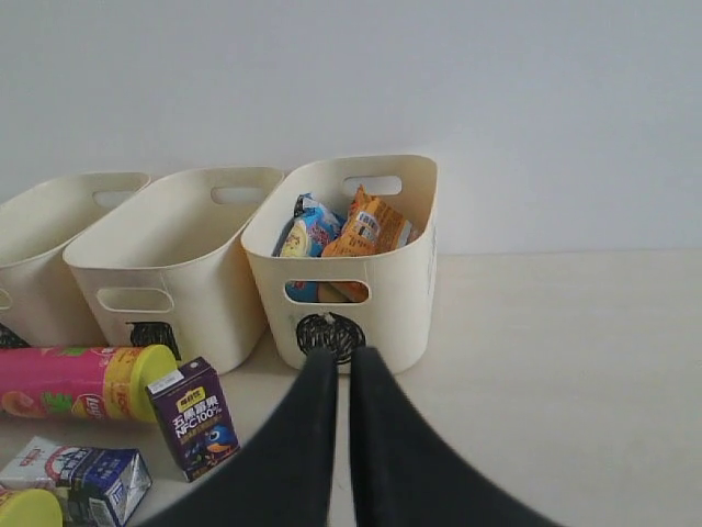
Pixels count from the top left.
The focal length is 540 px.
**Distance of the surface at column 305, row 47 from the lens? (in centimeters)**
60.9 centimeters

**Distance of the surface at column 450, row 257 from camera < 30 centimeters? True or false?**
False

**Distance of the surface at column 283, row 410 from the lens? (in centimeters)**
8.8 centimeters

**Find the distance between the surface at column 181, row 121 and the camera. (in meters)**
0.685 meters

